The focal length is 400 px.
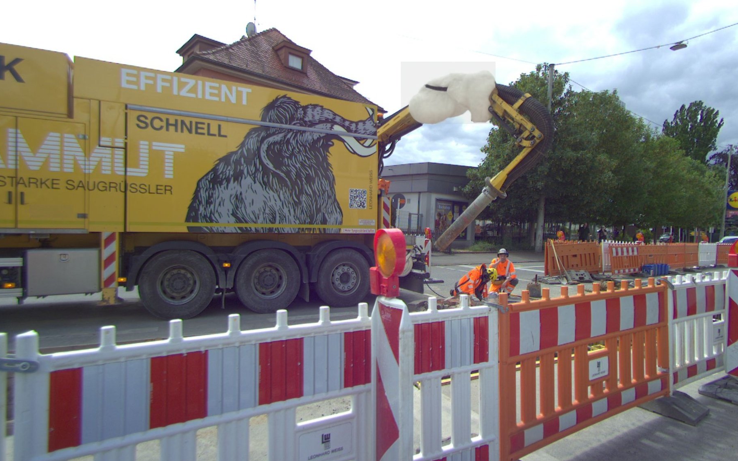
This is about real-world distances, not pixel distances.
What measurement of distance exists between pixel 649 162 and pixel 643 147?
3.53 metres

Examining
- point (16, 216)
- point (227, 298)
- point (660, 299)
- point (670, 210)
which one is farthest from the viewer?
point (670, 210)

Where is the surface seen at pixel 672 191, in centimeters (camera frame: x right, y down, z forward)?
(2315, -288, 3003)

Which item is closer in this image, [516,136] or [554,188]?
[516,136]

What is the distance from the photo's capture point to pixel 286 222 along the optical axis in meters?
6.89

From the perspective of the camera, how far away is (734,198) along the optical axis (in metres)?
54.1

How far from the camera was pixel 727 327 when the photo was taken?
389cm

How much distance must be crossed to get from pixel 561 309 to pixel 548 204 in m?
16.0

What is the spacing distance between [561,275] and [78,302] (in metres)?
11.4

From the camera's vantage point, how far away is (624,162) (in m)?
25.0

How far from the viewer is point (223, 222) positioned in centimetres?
644

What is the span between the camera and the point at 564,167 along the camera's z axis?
2161 centimetres

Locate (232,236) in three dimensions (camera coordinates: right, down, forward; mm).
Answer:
(-2332, 93, 6959)

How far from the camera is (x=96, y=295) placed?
25.3ft

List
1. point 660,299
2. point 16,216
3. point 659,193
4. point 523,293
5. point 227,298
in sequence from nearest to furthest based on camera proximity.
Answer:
point 660,299 < point 16,216 < point 227,298 < point 523,293 < point 659,193

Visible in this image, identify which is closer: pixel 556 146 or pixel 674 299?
pixel 674 299

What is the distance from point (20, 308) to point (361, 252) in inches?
296

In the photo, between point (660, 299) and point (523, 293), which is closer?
point (660, 299)

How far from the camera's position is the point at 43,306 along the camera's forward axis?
619 cm

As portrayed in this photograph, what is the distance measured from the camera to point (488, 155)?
23901 mm

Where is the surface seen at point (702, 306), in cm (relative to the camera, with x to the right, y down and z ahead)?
(330, 72, 389)

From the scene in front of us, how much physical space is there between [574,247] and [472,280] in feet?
21.3

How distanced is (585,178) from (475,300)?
1742 cm
